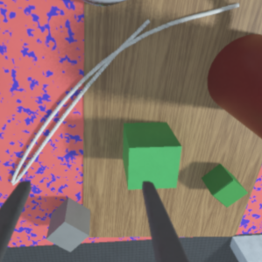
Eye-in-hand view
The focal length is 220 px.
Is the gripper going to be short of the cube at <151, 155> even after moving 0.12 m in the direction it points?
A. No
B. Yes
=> A. No
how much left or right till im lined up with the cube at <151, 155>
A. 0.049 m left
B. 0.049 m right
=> B. 0.049 m right
